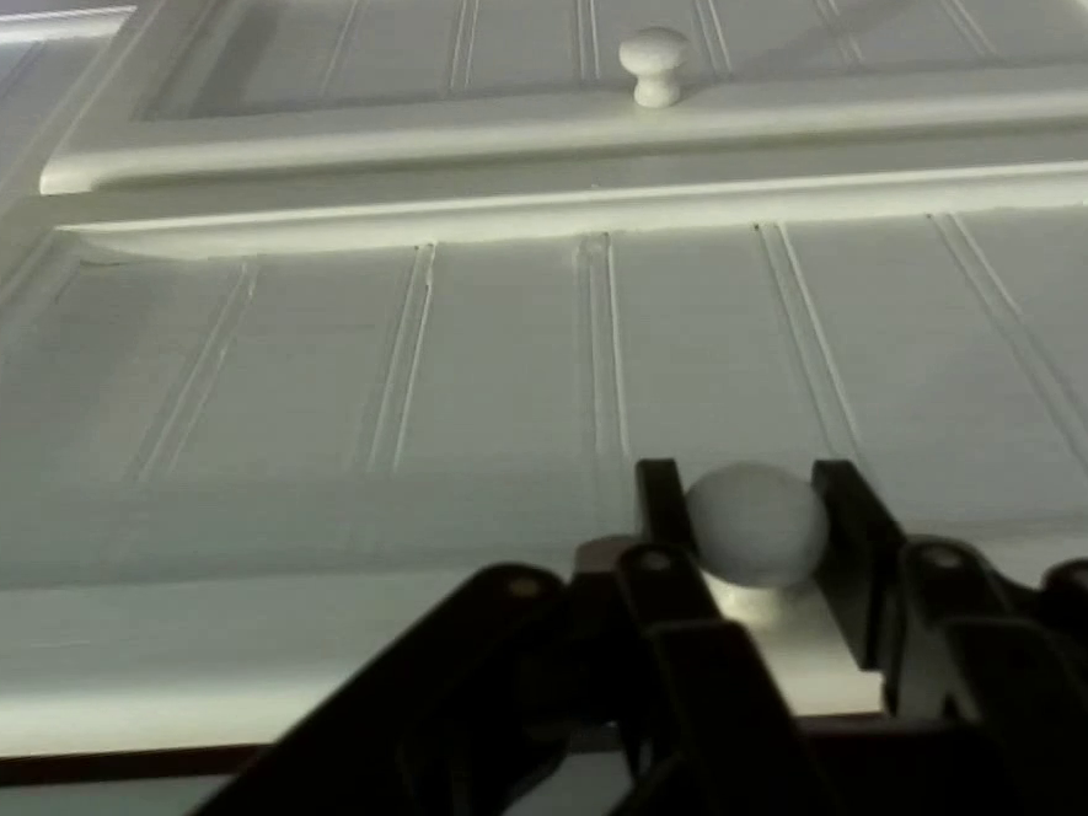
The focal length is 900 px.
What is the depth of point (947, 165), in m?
0.300
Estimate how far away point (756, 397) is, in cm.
24.4
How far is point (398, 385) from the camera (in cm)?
25.5
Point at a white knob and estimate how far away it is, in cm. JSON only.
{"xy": [654, 63], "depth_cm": 32.0}
